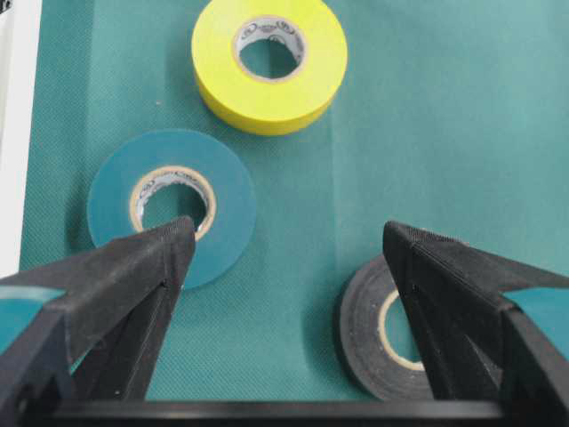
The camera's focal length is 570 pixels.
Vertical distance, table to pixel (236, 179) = 17mm
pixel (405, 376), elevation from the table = 17mm
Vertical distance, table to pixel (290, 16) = 19mm
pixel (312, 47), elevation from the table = 19mm
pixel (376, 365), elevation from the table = 17mm
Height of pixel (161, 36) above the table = 0mm
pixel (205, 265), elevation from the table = 17mm
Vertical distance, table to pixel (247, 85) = 18mm
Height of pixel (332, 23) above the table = 19mm
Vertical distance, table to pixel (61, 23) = 0mm
